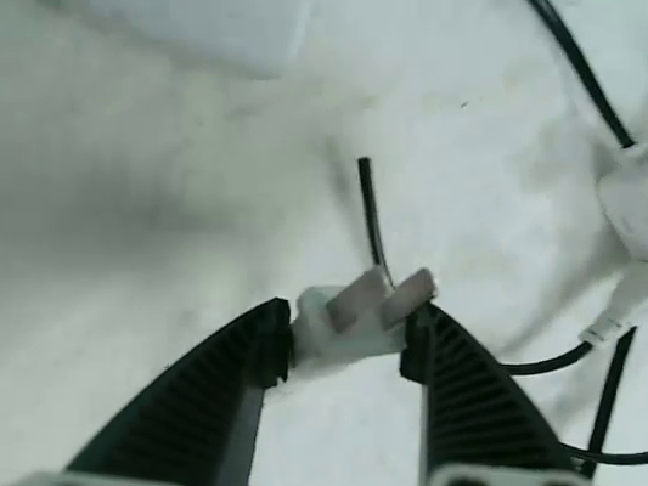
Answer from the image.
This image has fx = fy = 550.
Q: Check: the spot at pixel column 599, row 470 nearer than 20 centimeters to camera?
A: No.
Q: Check: the spot at pixel column 41, row 436 nearer than 20 centimeters to camera?
A: Yes.
Q: Check: the spot at pixel column 355, row 465 nearer than 8 centimeters to camera?
A: No.
Q: Check: the spot at pixel column 513, row 314 nearer than 50 centimeters to camera?
A: Yes.
